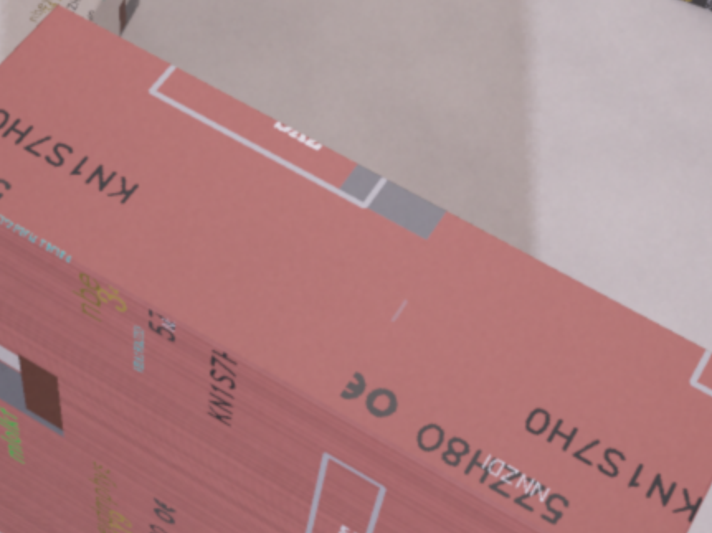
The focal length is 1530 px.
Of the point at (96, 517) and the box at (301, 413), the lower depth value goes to the box at (301, 413).
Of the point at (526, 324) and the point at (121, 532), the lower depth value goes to the point at (526, 324).
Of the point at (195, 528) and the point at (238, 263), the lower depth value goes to the point at (238, 263).
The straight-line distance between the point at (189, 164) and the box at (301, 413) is 6 centimeters.
